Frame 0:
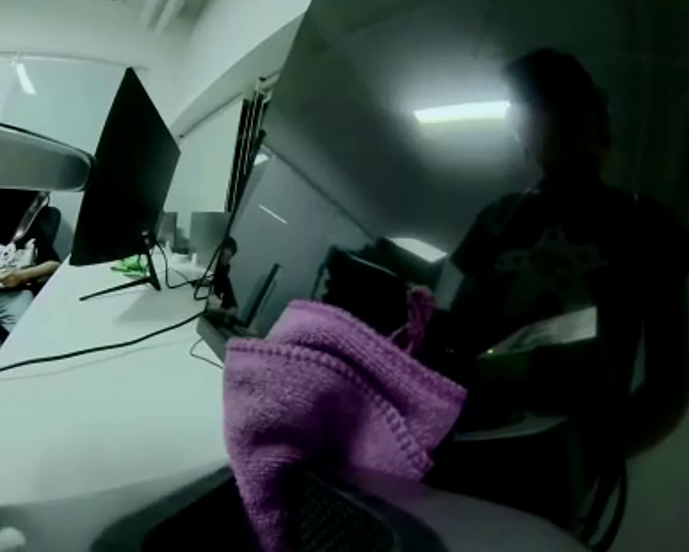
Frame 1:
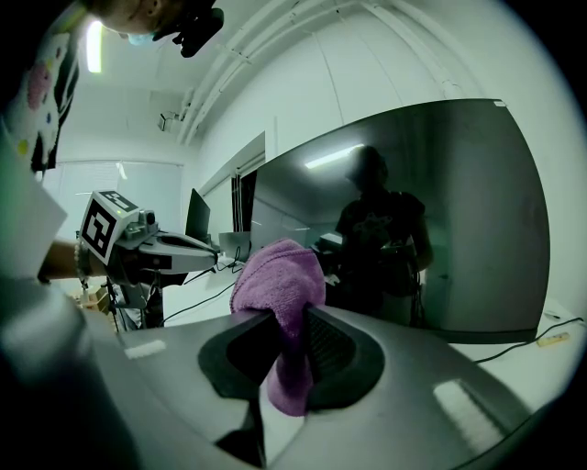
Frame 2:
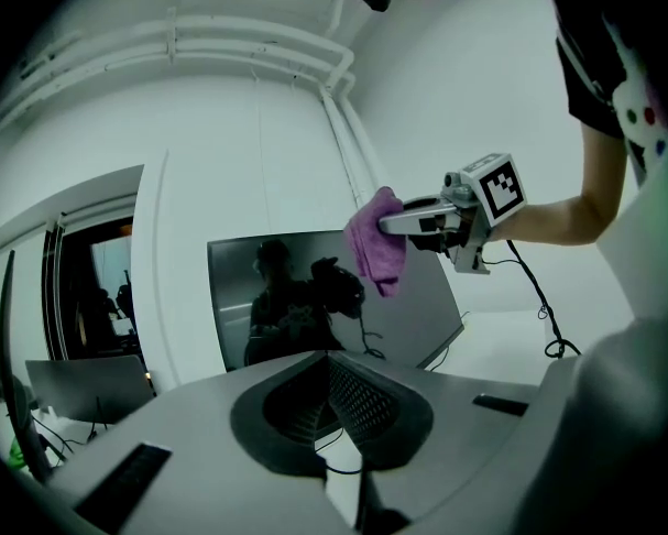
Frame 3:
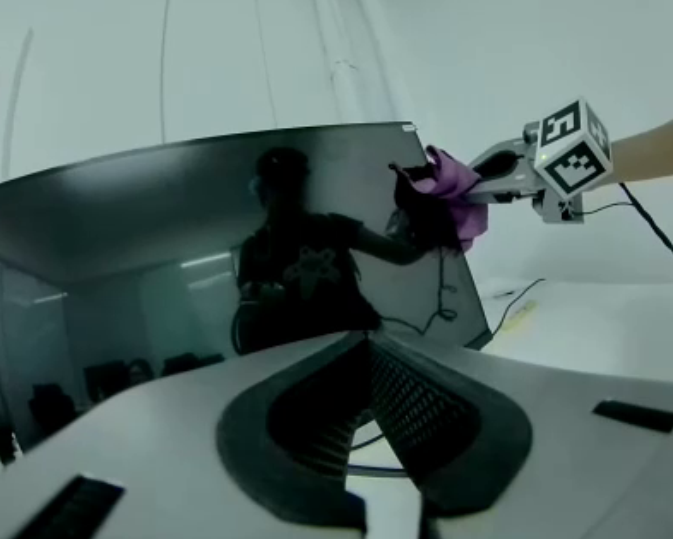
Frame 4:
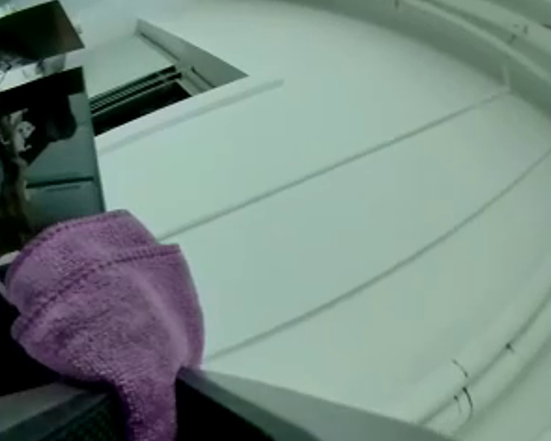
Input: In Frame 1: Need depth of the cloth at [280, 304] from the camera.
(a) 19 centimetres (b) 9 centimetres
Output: (b) 9 centimetres
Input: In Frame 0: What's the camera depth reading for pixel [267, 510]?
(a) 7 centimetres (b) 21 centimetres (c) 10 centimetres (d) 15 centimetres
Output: (a) 7 centimetres
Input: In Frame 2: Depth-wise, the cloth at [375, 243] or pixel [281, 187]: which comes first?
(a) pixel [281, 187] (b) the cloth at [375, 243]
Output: (b) the cloth at [375, 243]
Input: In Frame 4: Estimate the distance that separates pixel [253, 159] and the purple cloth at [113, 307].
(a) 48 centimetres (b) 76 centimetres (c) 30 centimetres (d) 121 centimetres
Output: (b) 76 centimetres
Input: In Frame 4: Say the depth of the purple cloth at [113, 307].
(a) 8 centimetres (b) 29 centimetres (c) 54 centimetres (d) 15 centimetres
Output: (a) 8 centimetres
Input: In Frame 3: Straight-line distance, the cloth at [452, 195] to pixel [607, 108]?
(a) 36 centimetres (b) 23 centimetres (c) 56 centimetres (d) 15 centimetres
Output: (c) 56 centimetres
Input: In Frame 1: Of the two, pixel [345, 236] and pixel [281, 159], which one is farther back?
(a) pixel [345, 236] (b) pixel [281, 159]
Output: (b) pixel [281, 159]
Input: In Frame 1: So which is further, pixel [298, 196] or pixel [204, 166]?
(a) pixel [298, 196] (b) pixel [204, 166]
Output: (b) pixel [204, 166]
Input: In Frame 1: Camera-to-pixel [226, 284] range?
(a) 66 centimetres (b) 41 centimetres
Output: (a) 66 centimetres
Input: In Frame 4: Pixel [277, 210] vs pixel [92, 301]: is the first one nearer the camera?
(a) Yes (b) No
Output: (b) No
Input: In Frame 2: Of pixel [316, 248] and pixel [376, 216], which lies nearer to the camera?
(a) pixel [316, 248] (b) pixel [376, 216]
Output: (b) pixel [376, 216]
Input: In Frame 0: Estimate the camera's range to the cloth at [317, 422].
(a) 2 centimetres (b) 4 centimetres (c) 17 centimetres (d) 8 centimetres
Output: (d) 8 centimetres
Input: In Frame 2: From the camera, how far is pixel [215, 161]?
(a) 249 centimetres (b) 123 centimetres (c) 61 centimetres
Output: (c) 61 centimetres
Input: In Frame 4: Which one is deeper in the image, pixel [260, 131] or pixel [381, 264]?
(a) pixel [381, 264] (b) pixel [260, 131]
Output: (b) pixel [260, 131]
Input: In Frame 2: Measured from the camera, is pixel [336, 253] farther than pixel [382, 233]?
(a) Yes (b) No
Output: (a) Yes
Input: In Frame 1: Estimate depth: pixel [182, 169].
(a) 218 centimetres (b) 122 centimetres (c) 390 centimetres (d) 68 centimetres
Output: (a) 218 centimetres
